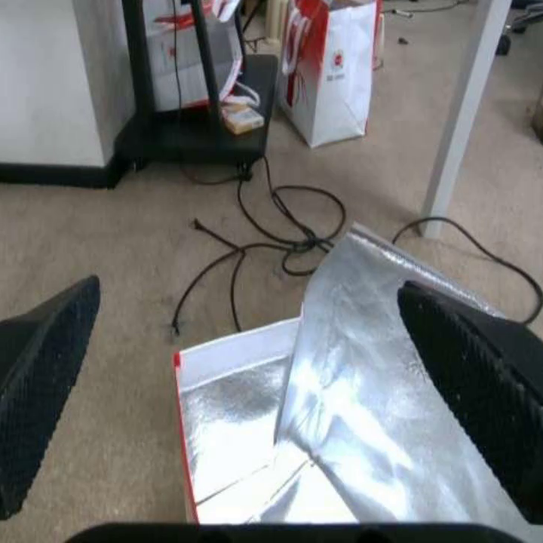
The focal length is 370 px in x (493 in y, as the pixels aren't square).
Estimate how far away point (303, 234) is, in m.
0.835
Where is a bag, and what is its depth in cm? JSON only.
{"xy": [327, 46], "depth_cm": 95.9}
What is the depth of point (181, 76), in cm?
98.9
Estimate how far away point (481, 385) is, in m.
0.086
